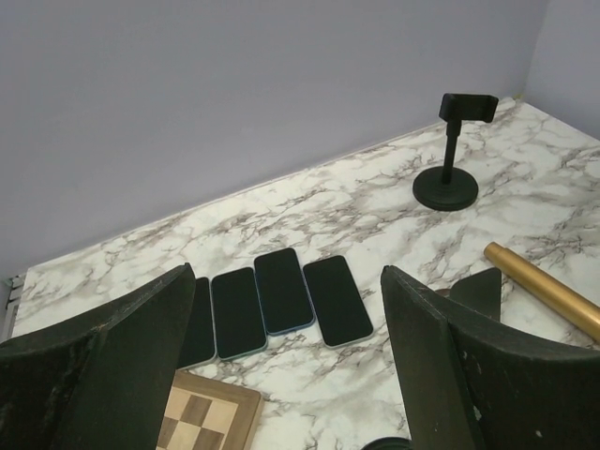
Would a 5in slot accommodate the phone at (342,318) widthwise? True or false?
True.
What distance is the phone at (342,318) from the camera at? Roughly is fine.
The phone at (342,318) sits 51cm from the camera.
